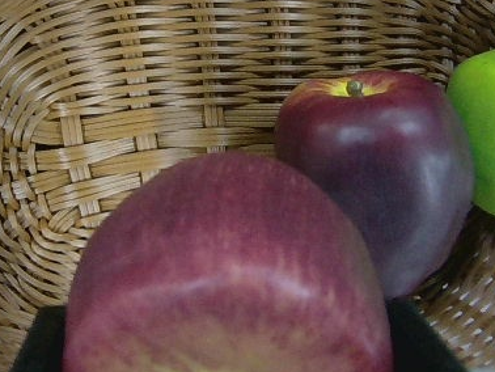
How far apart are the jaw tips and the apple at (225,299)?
Something like 0.049 meters.
